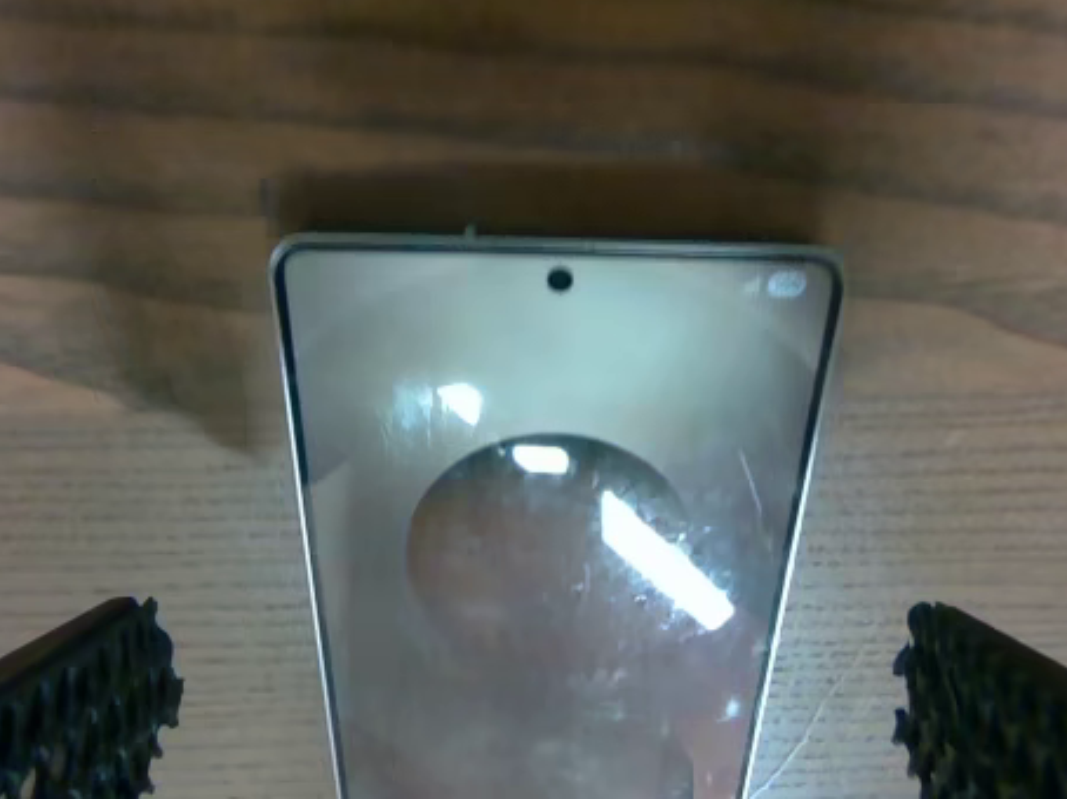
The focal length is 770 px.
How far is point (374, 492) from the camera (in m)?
0.116
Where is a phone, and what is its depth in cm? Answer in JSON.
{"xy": [555, 391], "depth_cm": 10.9}
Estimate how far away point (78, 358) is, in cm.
11.1
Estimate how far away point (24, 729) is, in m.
0.067
